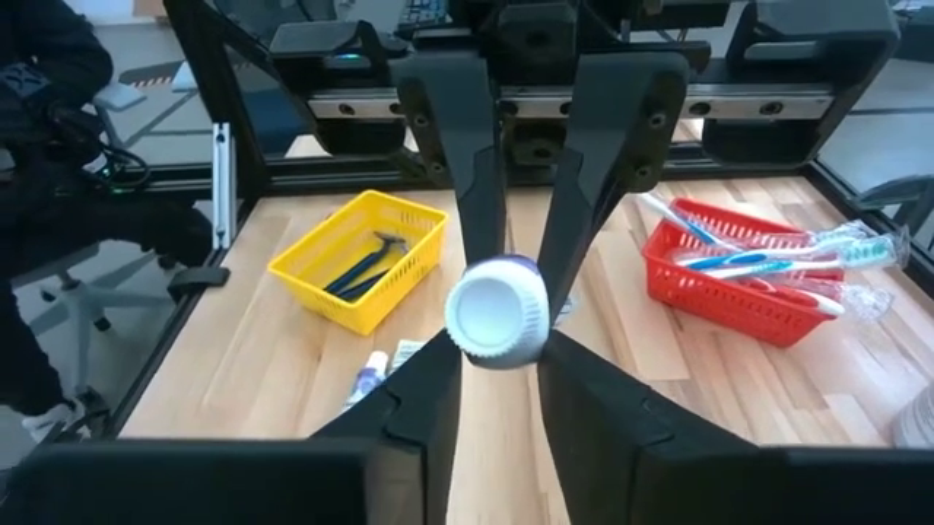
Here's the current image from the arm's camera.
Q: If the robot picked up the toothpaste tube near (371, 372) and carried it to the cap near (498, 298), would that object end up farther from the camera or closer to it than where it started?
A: Closer
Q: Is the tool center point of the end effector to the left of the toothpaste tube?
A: No
